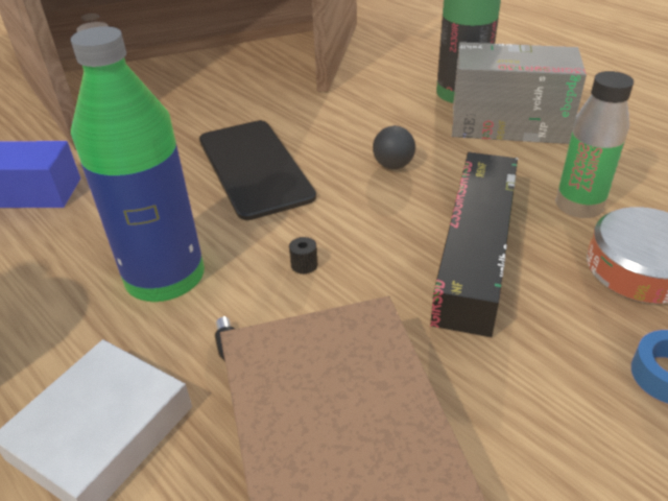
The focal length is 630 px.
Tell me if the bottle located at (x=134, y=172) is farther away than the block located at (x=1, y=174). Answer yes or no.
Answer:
No
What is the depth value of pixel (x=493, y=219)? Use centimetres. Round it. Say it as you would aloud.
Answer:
Fifty centimetres
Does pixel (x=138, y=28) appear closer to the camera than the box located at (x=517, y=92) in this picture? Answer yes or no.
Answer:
No
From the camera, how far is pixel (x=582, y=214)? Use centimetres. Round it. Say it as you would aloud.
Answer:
Fifty-six centimetres
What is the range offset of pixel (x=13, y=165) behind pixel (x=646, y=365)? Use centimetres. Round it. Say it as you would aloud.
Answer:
Sixteen centimetres
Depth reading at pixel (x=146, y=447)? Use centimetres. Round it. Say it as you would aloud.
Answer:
Thirty-nine centimetres
